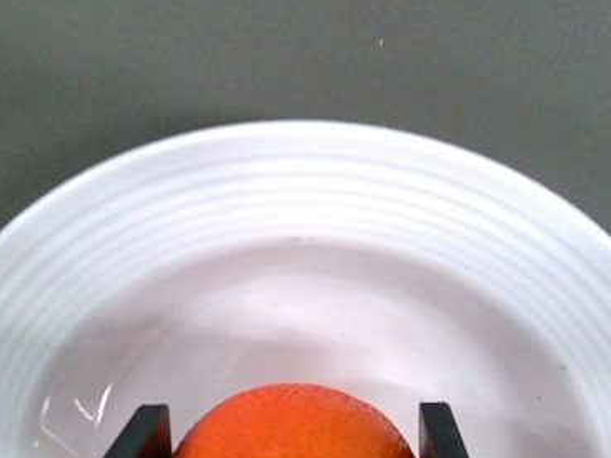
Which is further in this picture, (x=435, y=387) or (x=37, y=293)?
(x=435, y=387)

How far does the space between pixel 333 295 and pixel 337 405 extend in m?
0.044

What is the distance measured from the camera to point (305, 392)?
150mm

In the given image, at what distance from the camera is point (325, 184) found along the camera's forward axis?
0.524ft

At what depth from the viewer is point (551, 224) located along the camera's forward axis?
0.506ft

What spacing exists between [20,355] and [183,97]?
8.3cm

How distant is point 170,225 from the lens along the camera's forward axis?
16.6cm

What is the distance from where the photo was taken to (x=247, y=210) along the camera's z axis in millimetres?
165

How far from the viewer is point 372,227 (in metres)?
0.165

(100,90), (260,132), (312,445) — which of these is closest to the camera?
(312,445)

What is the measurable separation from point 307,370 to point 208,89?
87 mm

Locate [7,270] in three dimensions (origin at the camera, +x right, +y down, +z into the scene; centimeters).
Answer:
(-7.6, 1.1, 16.9)

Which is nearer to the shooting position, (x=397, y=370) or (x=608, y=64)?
(x=608, y=64)

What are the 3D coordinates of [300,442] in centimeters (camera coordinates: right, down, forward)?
(-0.1, 4.4, 13.4)

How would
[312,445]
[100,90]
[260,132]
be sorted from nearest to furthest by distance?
[312,445]
[260,132]
[100,90]

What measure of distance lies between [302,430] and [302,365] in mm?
57

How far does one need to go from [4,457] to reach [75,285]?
0.200ft

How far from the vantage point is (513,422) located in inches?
7.49

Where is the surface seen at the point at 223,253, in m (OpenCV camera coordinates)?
(-0.022, 0.007, 0.174)

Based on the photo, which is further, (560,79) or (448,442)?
(560,79)

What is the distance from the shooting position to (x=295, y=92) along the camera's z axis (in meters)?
0.173

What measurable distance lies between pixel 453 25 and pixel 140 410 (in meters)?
0.124

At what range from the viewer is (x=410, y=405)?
0.196 meters
